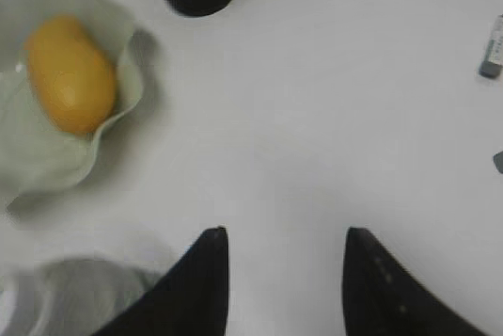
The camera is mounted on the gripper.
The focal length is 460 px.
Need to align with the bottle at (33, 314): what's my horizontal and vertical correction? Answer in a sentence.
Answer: The gripper is lined up with the bottle at (33, 314) once it moves 0.107 meters left and 0.068 meters down.
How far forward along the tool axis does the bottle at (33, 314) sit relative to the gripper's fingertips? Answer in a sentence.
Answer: The fingertips would draw even with the bottle at (33, 314) after a forward move of 0.061 meters.
